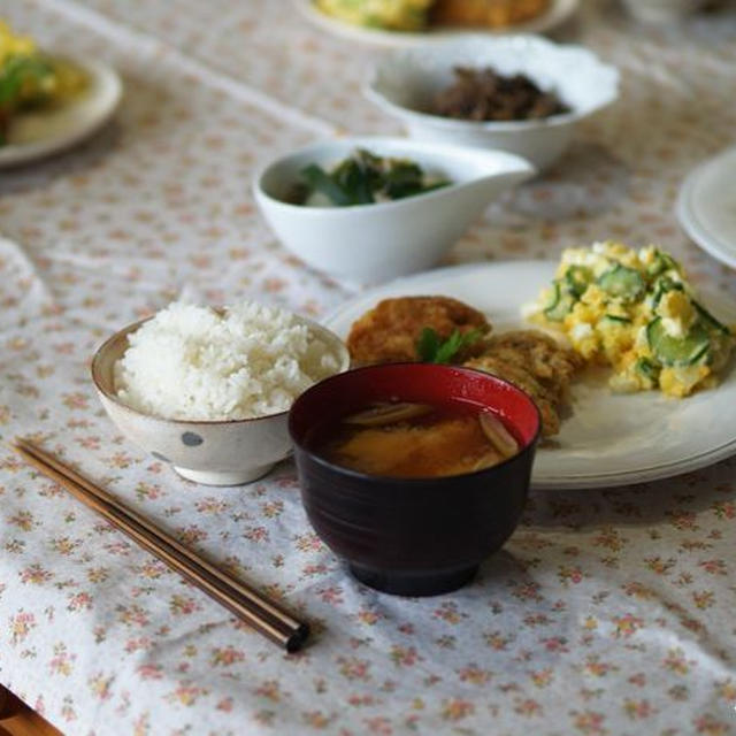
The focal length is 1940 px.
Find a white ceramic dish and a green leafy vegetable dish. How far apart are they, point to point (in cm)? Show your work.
White ceramic dish: at (384, 222), depth ~ 113.1 cm
Green leafy vegetable dish: at (362, 182), depth ~ 116.3 cm
Difference across the image ~ 2.9 cm
Depth difference = 116.3 - 113.1 = 3.2 cm
Total distance = sqrt(difference across the image**2 + depth difference**2) = sqrt(2.9**2 + 3.2**2) = 4.3 cm
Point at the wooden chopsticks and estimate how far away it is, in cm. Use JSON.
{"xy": [175, 553], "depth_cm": 91.9}
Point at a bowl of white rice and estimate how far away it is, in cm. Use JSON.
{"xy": [214, 384], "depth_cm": 92.7}
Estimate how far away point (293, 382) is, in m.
0.942
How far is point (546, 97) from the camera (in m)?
1.322
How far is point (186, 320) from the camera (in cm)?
96.0
